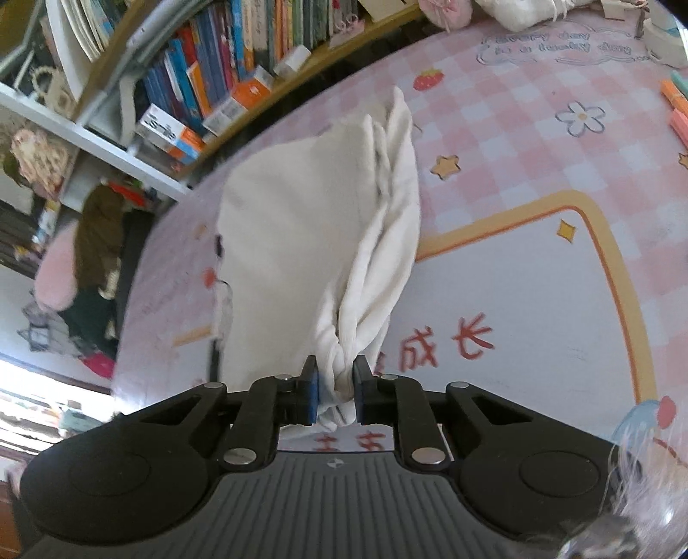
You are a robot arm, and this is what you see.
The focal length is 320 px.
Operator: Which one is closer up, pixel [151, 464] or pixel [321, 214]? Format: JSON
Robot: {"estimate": "pixel [151, 464]"}
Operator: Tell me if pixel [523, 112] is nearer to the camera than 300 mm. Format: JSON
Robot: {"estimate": true}
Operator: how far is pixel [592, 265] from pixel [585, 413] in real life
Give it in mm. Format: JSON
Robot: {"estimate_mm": 85}
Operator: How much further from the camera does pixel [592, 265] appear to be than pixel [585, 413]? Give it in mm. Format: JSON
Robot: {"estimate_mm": 23}
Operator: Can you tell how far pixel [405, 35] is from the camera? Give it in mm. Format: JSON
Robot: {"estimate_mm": 357}
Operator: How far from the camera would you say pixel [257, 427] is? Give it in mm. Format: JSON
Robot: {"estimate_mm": 66}
